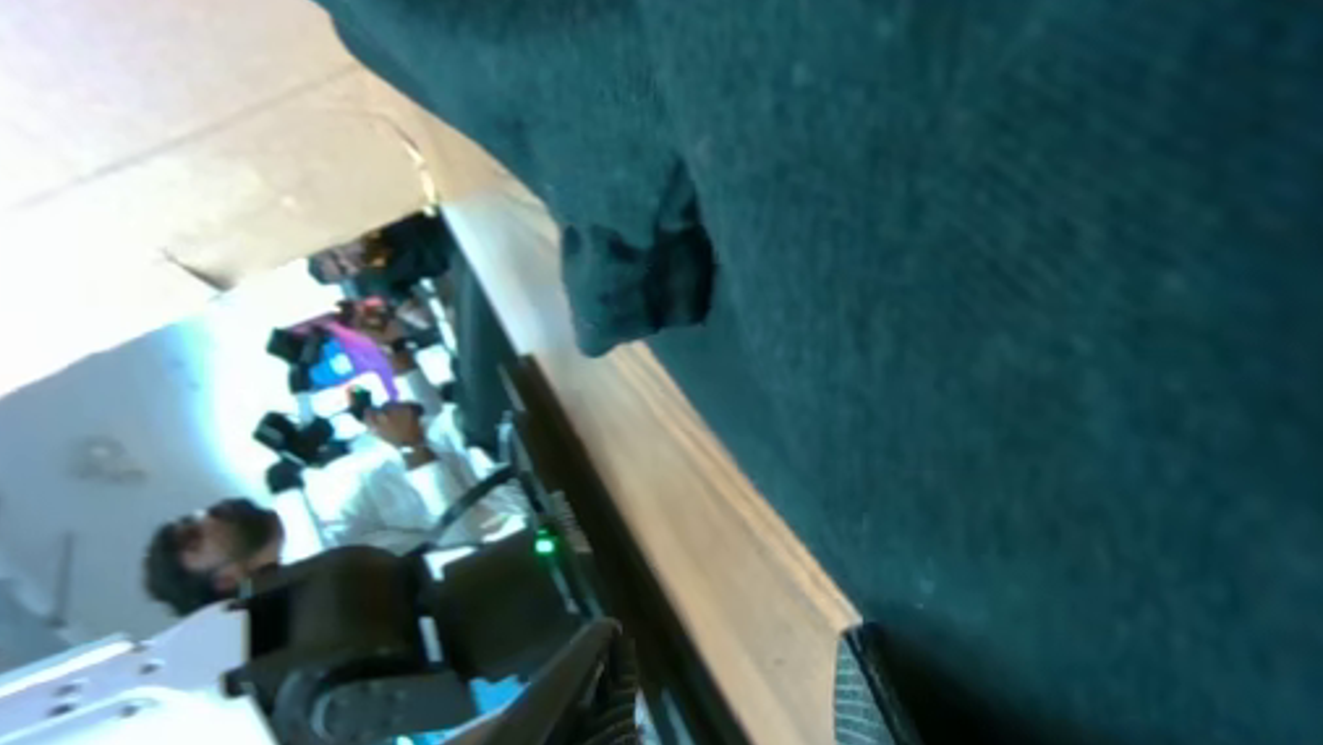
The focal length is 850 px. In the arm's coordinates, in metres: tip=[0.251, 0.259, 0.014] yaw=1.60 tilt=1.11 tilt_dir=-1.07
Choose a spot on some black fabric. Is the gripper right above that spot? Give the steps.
Black fabric: pixel (1112, 147)
Where the gripper would land: (863, 591)
Gap right in the picture ≈ 0.007 m
Gap up in the picture ≈ 0.065 m
Picture right, in the arm's axes = (cos(yaw), sin(yaw)) = (cos(1.60), sin(1.60)) = (-0.029, 1.000)
Picture up, in the arm's axes = (-sin(yaw), cos(yaw)) = (-1.000, -0.029)
Move = gap right · picture right + gap up · picture up = 0.007 · (-0.029, 1.000) + 0.065 · (-1.000, -0.029) = (-0.065, 0.005) m
Target = tip + move = (0.251, 0.259) + (-0.065, 0.005) = (0.186, 0.264) m
Distance to move = √((-0.065)² + 0.005²) = 0.065 m
Lined up (within 0.02 m)? 0.065 ≥ 0.02, so no
